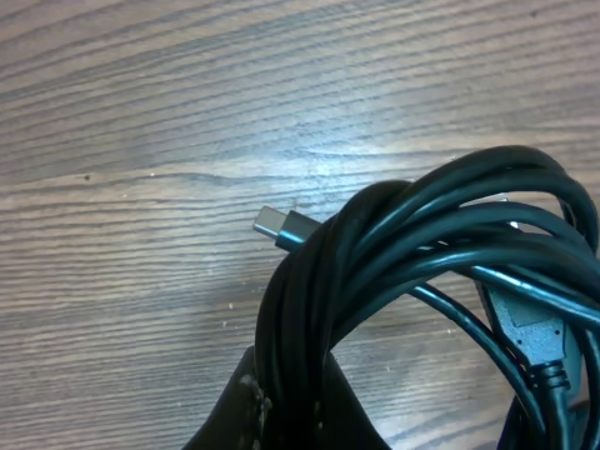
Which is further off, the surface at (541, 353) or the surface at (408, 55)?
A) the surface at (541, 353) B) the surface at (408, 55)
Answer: B) the surface at (408, 55)
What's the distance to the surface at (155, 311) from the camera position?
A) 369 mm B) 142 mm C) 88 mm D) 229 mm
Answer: D) 229 mm
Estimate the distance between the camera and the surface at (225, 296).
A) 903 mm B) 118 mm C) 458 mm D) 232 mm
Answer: D) 232 mm
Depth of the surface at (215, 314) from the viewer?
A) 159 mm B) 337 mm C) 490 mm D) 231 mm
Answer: D) 231 mm
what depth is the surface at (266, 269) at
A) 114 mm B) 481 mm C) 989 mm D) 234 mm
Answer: D) 234 mm
